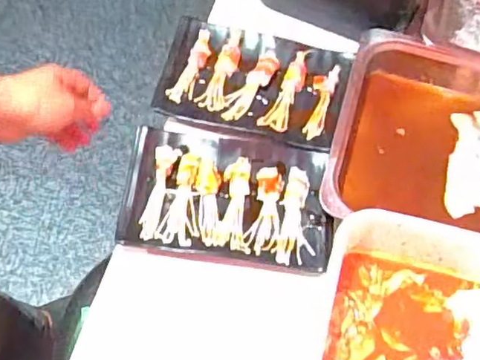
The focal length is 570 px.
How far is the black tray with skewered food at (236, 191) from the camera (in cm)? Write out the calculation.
Opposite edges: (125, 191), (333, 220)
Real size ≈ 24.6 cm
Apparent size = √((333 - 125)² + (220 - 191)²) = 210 px
Depth = focal length · real size / apparent size = 570 · 24.6 / 210 = 66.8 cm
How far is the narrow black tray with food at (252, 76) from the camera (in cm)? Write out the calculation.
Opposite edges: (166, 61), (341, 104)
Real size ≈ 23.1 cm
Apparent size = √((341 - 166)² + (104 - 61)²) = 180 px
Depth = focal length · real size / apparent size = 570 · 23.1 / 180 = 73.2 cm
